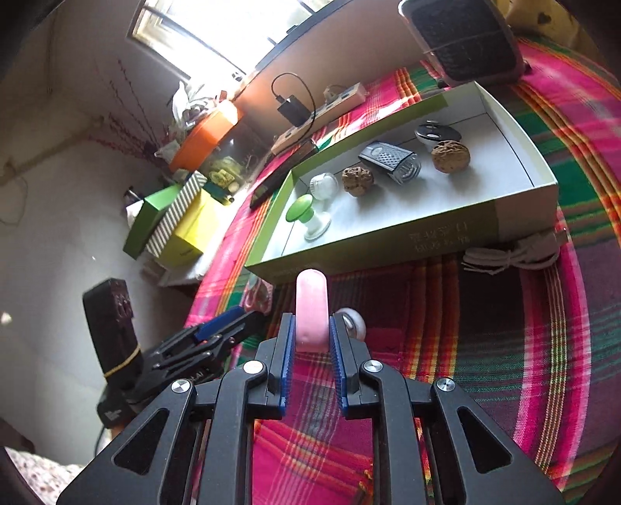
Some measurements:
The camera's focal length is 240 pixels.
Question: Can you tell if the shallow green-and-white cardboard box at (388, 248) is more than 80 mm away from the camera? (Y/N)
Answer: Y

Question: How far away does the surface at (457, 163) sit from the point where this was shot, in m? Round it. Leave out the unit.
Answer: 0.13

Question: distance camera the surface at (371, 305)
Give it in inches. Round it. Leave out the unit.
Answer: 6

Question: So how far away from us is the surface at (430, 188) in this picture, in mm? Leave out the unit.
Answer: 160

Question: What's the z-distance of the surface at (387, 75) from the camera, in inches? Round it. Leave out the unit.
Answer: 15

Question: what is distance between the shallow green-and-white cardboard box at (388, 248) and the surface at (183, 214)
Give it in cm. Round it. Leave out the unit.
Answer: 52

